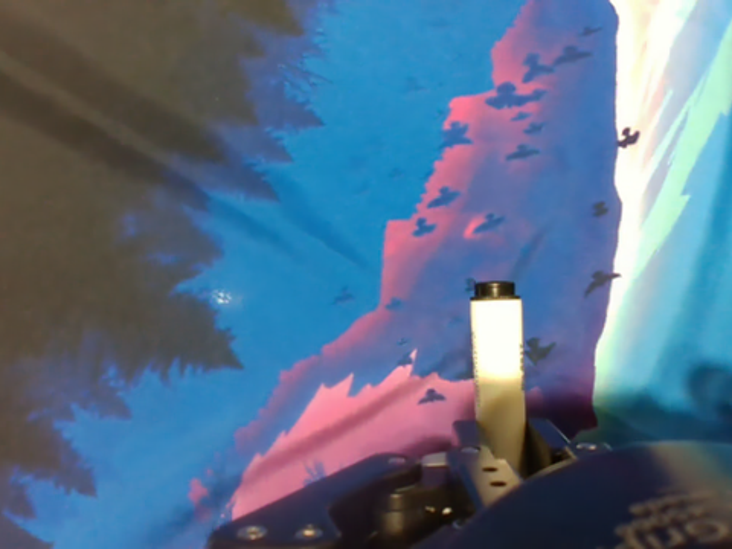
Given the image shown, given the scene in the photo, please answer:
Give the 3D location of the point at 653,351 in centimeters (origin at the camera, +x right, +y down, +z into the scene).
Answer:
(15.2, 4.1, 36.0)

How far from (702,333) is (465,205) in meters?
0.143

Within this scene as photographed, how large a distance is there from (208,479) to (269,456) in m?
0.031

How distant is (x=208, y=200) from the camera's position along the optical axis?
0.358 meters

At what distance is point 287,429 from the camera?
1.137ft

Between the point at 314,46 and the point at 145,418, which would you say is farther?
the point at 314,46

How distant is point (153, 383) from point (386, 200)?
0.150 meters

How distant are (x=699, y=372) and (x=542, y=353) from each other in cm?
8.5

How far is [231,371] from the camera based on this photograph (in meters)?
0.350

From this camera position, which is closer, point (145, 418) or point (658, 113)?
point (145, 418)

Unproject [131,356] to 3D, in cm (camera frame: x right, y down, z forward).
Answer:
(-11.7, 4.1, 34.9)

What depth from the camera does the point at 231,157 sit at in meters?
0.361

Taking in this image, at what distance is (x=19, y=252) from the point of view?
350 millimetres

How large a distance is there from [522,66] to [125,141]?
214 millimetres

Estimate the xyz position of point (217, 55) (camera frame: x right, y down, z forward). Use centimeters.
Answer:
(-7.8, -11.5, 36.7)

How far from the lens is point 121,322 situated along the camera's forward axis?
350 mm

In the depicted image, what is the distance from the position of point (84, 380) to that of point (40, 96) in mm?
145

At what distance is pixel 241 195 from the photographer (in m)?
0.359

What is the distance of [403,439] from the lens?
35.0 cm

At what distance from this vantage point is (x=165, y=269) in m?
0.354

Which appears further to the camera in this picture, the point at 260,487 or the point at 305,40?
the point at 305,40
